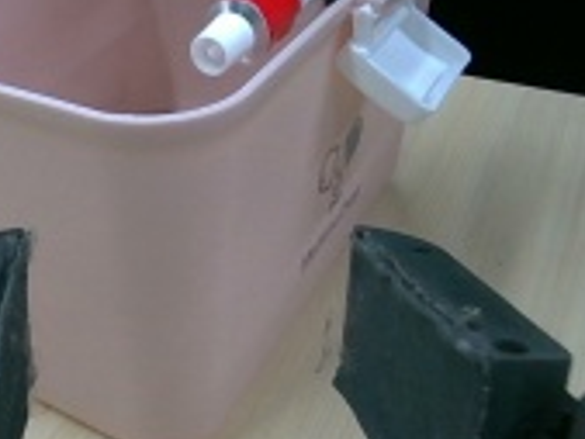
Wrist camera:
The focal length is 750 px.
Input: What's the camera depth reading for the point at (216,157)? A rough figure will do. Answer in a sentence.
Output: I'd estimate 172 mm.
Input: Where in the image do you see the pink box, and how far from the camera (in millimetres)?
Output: (122,164), 165 mm
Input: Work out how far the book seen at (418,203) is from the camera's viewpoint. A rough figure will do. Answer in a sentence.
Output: I don't see a book.
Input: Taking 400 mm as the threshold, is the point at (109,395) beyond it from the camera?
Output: No
